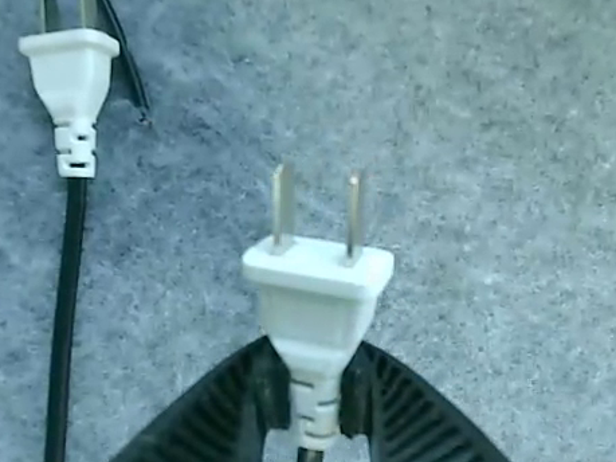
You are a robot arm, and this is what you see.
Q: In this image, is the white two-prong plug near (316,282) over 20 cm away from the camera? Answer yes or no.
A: no
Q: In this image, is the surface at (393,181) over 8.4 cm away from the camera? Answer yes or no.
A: yes
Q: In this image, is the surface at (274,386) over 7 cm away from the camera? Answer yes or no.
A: yes
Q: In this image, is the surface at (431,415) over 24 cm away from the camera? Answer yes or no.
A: no
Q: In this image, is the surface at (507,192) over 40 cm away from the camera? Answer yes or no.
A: no
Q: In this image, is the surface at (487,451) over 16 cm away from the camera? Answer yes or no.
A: no
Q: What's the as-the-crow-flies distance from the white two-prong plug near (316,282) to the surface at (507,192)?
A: 11 cm
